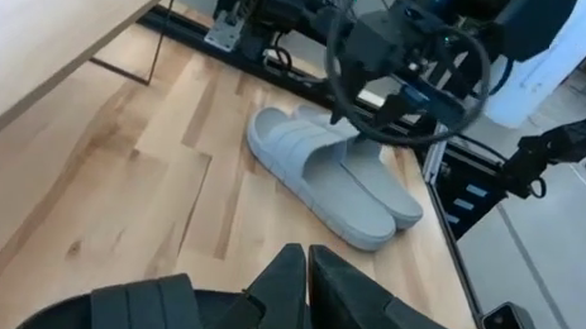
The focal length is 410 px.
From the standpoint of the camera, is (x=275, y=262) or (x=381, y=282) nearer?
(x=275, y=262)

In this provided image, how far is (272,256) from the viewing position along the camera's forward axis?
41.2 centimetres

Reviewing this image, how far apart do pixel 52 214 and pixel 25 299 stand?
0.080 m

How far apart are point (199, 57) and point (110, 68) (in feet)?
0.529

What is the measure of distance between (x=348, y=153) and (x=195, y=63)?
0.270 m

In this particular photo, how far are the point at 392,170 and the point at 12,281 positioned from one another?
1.713ft

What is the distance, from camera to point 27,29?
0.874 ft

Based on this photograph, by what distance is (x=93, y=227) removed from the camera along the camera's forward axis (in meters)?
0.345

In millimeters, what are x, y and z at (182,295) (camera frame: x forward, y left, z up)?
(284, 79, -94)

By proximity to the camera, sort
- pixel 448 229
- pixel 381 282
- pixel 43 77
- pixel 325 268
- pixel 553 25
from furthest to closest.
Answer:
1. pixel 448 229
2. pixel 381 282
3. pixel 553 25
4. pixel 43 77
5. pixel 325 268

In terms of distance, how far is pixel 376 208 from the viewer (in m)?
0.527

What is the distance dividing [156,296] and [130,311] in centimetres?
2.0

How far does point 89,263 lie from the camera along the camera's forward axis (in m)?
0.319

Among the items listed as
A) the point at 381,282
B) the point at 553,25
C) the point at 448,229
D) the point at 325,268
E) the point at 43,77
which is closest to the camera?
the point at 325,268

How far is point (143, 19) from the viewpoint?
65.8 cm

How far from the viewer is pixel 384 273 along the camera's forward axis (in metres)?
0.464

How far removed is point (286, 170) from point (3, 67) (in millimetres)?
308

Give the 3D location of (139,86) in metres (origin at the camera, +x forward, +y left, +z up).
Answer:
(0.523, 0.198, 0.100)

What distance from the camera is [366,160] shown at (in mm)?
598

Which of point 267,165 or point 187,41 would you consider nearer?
point 267,165

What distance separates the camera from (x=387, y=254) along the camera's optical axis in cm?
49.1

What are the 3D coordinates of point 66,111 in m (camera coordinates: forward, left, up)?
(0.432, 0.245, 0.057)

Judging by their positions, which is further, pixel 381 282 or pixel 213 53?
pixel 213 53
